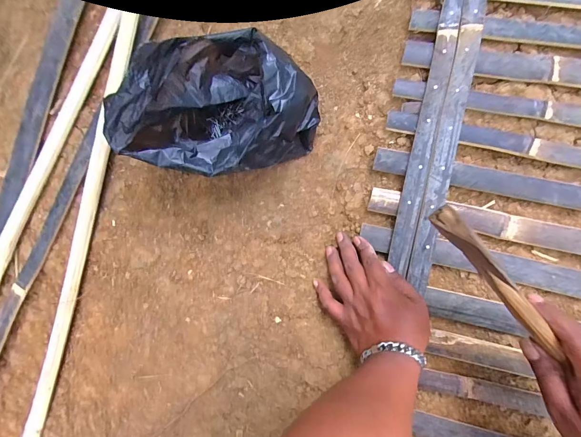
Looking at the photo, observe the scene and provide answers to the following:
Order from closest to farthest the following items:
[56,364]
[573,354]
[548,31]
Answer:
[573,354]
[548,31]
[56,364]

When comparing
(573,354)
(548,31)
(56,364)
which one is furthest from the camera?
(56,364)

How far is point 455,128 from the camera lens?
41.4cm

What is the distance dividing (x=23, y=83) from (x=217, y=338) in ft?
1.550

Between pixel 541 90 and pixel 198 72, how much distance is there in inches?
17.12

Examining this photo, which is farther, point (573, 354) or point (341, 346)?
point (341, 346)

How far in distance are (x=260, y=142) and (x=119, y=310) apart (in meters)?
0.317

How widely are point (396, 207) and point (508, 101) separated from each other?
19.2cm

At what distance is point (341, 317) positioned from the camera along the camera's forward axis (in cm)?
40.9

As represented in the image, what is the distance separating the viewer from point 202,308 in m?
0.454

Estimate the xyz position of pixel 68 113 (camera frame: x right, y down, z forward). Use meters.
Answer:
(-0.319, -0.151, 0.463)

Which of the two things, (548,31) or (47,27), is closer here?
(548,31)

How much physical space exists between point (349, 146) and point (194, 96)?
8.40 inches

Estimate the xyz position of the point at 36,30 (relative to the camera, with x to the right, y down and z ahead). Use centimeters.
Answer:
(-38.0, -28.1, 48.3)

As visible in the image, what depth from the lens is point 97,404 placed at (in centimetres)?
46.1

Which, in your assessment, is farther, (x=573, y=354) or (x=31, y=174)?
(x=31, y=174)

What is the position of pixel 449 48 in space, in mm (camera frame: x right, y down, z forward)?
(206, -219, 417)

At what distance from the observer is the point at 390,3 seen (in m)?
0.450

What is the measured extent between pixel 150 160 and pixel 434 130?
350 mm

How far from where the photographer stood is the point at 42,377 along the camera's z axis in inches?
17.94

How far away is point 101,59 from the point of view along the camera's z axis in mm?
460

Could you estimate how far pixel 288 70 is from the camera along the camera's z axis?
367 mm

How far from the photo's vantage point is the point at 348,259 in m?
0.420
